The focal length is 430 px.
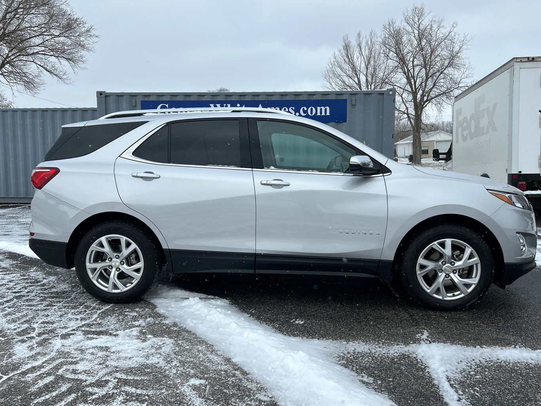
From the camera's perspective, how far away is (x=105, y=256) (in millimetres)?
3799

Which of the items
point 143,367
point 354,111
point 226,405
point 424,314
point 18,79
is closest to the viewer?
point 226,405

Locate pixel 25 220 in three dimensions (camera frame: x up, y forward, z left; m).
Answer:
(-0.39, 9.25, 5.31)

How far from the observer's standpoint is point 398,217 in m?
3.58

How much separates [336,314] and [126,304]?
1.87 m

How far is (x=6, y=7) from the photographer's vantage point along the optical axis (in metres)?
25.7

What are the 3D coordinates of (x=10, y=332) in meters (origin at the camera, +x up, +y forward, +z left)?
(-0.97, 3.21, 1.96)

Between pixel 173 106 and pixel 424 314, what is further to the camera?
pixel 173 106

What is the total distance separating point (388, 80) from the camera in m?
41.0

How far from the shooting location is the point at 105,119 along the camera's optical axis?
4.17m

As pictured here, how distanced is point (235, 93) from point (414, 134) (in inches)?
1310

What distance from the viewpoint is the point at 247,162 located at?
379 centimetres

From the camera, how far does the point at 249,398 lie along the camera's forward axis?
92.0 inches

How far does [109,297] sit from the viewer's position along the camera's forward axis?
381 cm

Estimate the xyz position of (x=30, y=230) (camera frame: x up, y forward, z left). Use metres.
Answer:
(-0.25, 4.02, 2.26)

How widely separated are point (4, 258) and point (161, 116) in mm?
3329

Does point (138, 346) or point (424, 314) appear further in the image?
point (424, 314)

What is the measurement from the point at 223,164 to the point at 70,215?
4.74ft

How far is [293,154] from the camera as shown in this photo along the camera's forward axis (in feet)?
12.5

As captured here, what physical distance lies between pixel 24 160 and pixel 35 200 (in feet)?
33.1

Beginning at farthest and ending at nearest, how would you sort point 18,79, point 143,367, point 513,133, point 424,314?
point 18,79, point 513,133, point 424,314, point 143,367

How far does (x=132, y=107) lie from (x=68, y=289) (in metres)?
6.88
